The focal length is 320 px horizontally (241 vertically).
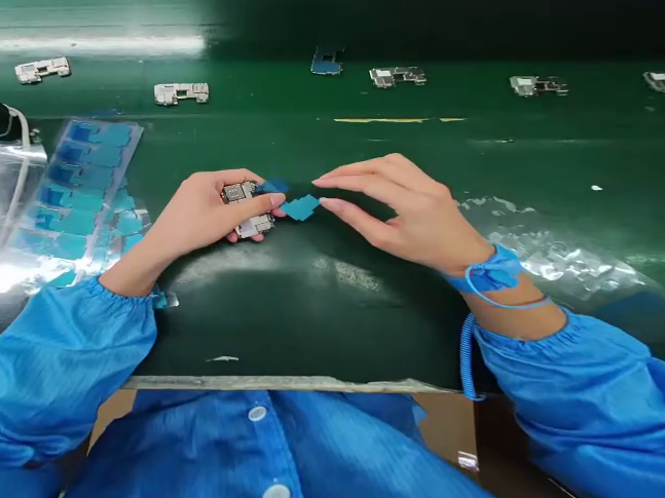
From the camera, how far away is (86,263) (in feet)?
0.93

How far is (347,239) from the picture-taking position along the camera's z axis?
0.36 metres

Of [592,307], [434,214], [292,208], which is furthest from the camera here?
[592,307]

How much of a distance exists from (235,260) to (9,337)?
0.685 ft

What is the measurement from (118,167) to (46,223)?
115mm

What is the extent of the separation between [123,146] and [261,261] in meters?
0.24

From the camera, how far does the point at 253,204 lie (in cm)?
27.5

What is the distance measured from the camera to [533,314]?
329mm

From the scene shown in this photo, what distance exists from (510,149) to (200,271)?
41.0 cm

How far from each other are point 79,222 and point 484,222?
0.45 meters

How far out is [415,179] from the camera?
28.7 cm

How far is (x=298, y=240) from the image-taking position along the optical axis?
349mm

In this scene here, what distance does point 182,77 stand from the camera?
0.34 meters

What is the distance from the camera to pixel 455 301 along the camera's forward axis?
0.39 m

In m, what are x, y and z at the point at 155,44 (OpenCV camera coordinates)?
(-0.220, -0.358, 0.337)

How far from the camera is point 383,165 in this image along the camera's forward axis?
0.941 feet

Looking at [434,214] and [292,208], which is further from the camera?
[292,208]

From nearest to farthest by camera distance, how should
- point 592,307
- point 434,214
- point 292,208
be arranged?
point 434,214 < point 292,208 < point 592,307

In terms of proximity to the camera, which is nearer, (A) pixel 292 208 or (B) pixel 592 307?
(A) pixel 292 208

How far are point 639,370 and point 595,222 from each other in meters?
0.21

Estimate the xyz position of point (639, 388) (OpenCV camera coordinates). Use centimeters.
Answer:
(21.5, 13.4, 34.7)

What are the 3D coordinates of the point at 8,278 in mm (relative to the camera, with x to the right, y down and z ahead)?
(-319, 46, 248)
